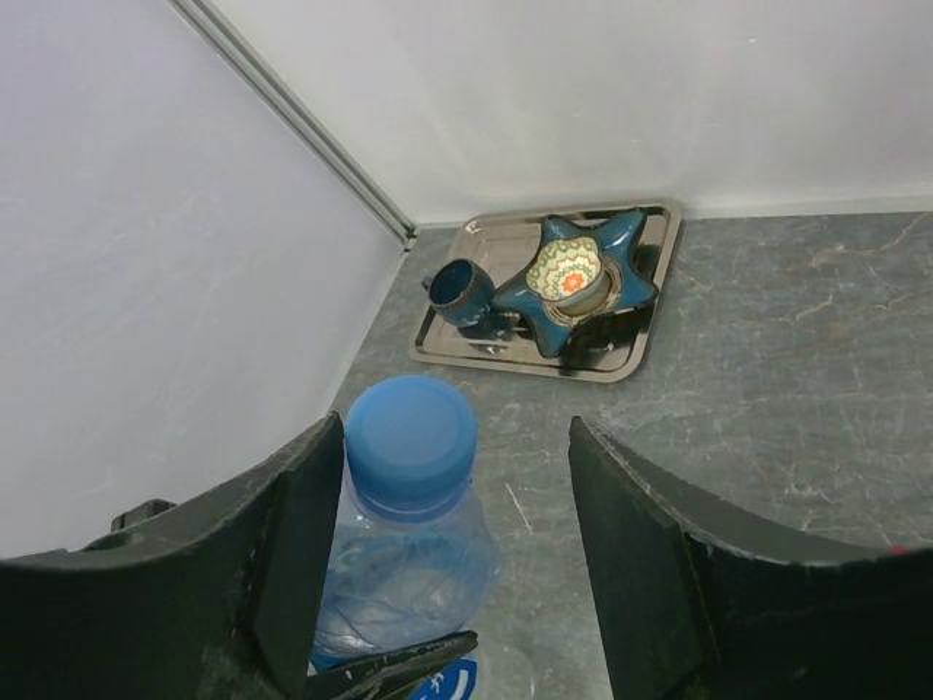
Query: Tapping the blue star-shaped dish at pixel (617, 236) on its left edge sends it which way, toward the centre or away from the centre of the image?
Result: Away from the centre
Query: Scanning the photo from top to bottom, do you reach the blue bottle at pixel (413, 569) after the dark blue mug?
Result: Yes
